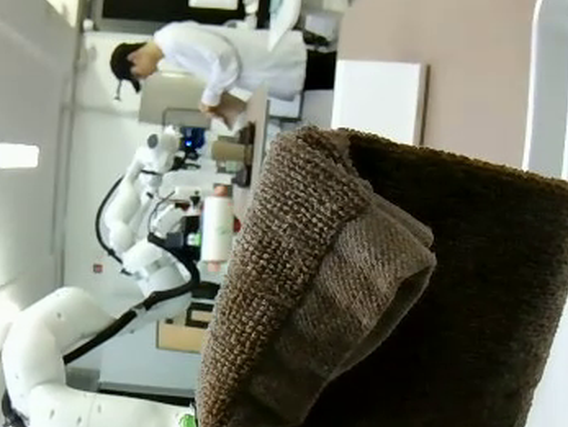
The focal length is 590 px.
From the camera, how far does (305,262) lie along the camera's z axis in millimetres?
106

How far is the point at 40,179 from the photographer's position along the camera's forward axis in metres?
5.03

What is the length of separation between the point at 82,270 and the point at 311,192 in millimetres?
5917

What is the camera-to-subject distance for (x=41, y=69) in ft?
16.18

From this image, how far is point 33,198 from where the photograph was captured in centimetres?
490.3

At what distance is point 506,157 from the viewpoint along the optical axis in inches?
18.92

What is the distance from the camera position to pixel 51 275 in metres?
5.44

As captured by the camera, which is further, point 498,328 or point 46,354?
point 46,354

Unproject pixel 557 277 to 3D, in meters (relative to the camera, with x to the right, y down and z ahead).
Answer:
(0.065, 0.014, 0.130)

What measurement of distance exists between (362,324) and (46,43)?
5515mm

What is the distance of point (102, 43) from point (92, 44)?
10.2 centimetres

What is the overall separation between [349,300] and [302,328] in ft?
0.03

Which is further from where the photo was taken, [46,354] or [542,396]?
[46,354]

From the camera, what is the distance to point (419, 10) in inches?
27.69

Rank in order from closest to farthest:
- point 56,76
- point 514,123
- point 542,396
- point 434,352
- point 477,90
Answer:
point 434,352
point 542,396
point 514,123
point 477,90
point 56,76

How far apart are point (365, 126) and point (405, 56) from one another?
12.1 centimetres

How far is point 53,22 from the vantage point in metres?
5.11

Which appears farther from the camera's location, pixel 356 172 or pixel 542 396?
pixel 542 396

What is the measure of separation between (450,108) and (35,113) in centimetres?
485.0

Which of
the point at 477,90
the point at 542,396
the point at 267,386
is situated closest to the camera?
the point at 267,386

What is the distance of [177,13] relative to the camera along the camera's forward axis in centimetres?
609.1

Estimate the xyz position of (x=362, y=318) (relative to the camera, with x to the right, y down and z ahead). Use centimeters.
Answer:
(1.4, 1.8, 10.4)

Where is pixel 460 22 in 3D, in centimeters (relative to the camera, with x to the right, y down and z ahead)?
(18.6, -19.8, 58.3)
